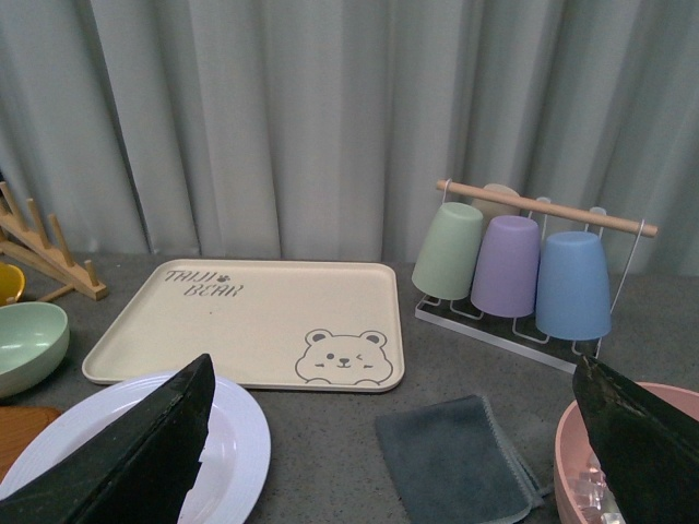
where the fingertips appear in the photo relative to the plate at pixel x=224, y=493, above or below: Above.
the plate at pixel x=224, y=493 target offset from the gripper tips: Left: 11 centimetres, down: 28 centimetres, forward: 14 centimetres.
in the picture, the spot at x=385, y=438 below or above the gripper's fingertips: Below.
